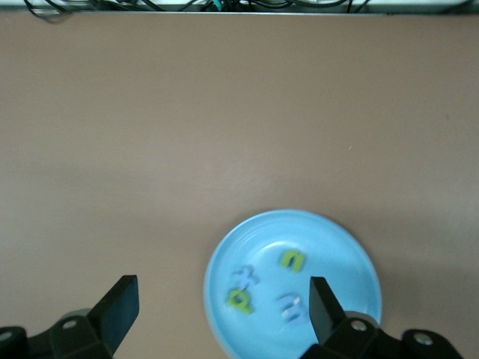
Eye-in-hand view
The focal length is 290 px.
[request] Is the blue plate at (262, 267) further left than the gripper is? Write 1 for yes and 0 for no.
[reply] 0
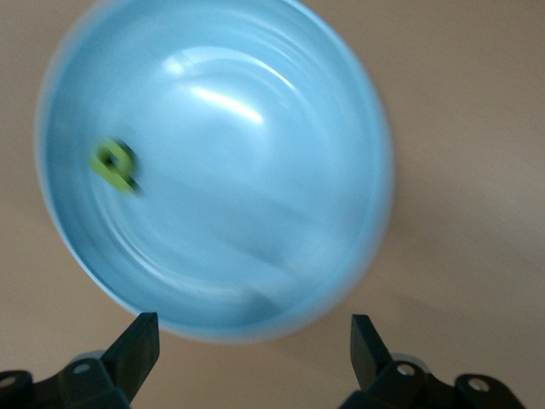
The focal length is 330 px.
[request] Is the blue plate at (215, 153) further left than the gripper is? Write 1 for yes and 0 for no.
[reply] 1
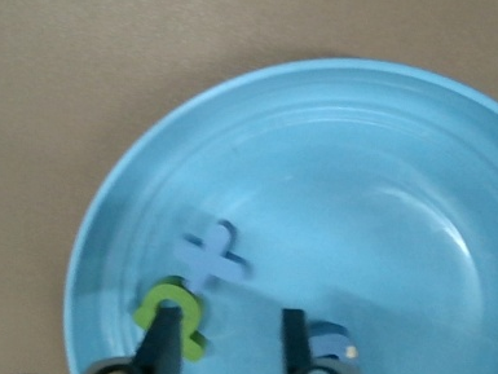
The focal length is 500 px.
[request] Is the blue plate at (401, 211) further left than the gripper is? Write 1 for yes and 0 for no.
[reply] 0
